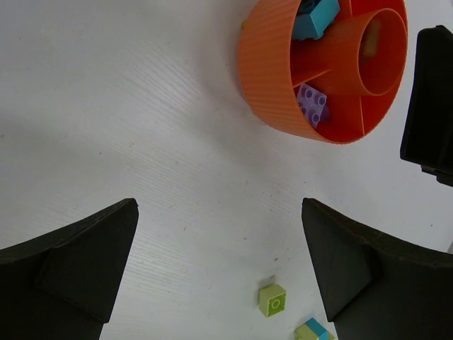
Quick one: fingertip distance to the small round orange-red plastic dish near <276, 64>? 12.4 centimeters.
Should you shift left or right to be lined up with the lime green brick near <272, 297>? Right.
tcp to the lime green brick near <272, 297> along the approach axis, how far 2.2 centimeters.
